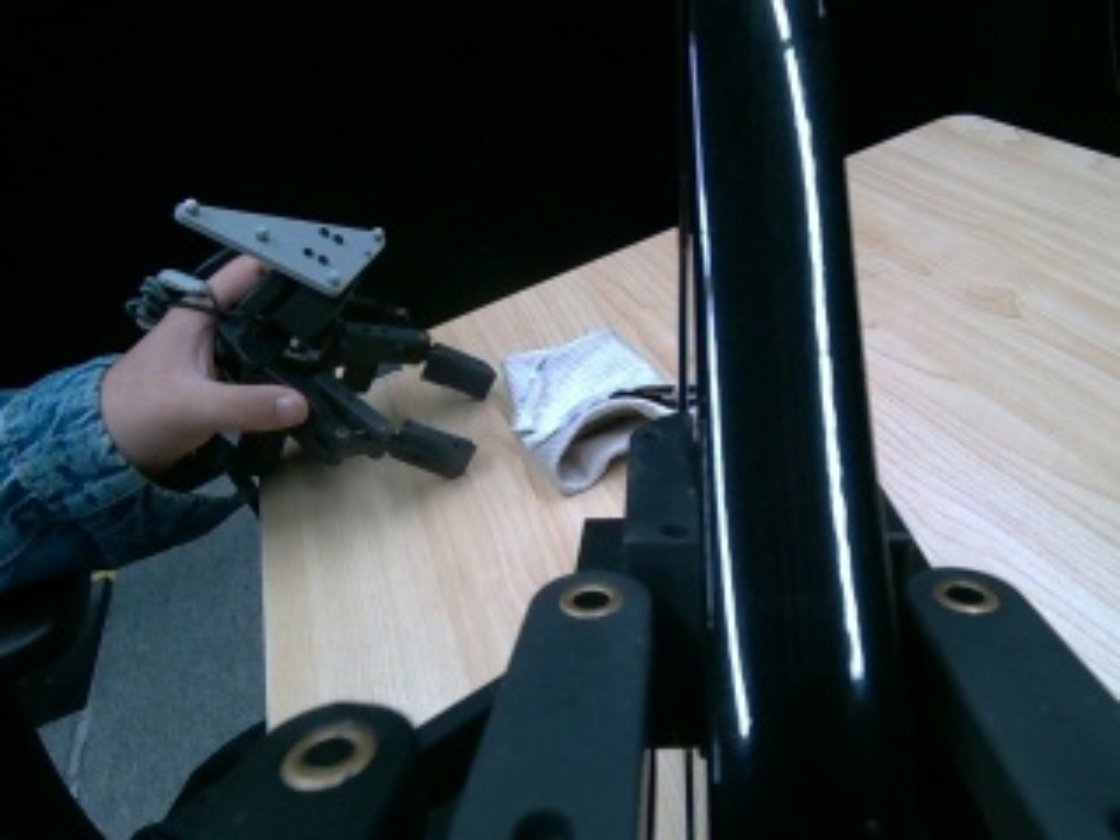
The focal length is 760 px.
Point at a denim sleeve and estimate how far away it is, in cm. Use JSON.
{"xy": [47, 509], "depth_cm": 35.7}
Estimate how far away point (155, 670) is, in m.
1.250
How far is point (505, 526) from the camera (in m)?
0.372
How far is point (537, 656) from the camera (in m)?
0.066
